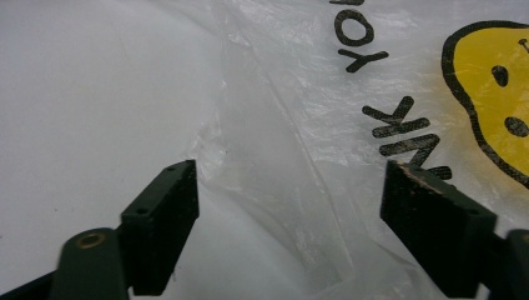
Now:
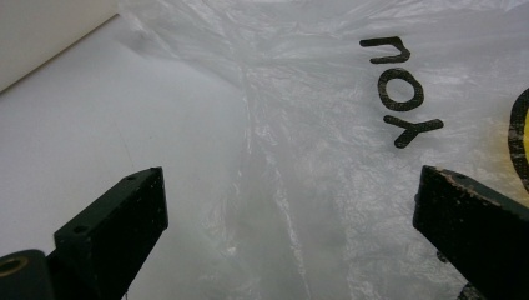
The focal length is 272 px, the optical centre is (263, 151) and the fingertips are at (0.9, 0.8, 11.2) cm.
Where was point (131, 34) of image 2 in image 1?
out of view
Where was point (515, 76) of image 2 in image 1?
[449, 21]
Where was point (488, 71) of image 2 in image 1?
[427, 17]
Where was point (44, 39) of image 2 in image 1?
out of view
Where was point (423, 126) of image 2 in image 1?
[371, 58]
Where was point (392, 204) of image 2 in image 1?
[343, 115]
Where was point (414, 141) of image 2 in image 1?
[363, 68]
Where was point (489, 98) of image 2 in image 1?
[427, 36]
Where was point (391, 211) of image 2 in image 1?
[341, 120]
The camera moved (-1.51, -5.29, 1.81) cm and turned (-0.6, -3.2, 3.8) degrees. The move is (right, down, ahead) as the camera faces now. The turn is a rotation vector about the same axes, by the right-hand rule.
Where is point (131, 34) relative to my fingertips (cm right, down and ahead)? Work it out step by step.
Match in image 1: out of view, so can't triangulate
Depth ≈ 21.1 cm
Right of the camera ≈ -10.4 cm
Down from the camera ≈ -9.1 cm
From the fingertips = (right, down, depth) - fingertips = (-10.4, -9.1, 21.1) - (0.9, 0.8, 11.2) = (-11.3, -9.9, 9.9) cm
Would closing now pinch that exact spot? no
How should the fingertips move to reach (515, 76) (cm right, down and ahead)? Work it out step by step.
Match in image 1: (449, 21)
Lens distortion: small
Corrected for the turn = (449, 21) rotated by (0.6, 3.2, -3.8) degrees = (464, -1)
Parallax in y = -1 - 76 = -77 px
Pixels from centre = -1 - 151 = -152 px
Depth = (focal length * move down - pixels from centre * move ahead) / parallax = (272 * (-5.29) - (-152) * 1.81) / (-77) = (-1438.88 - (-275.12)) / (-77) = -1163.76 / (-77) = 15.1 cm
Right of the camera ≈ 14.2 cm
Down from the camera ≈ -4.2 cm
From the fingertips = (right, down, depth) - fingertips = (14.2, -4.2, 15.1) - (0.9, 0.8, 11.2) = (13.3, -5.0, 3.9) cm
Would closing now pinch that exact spot? no
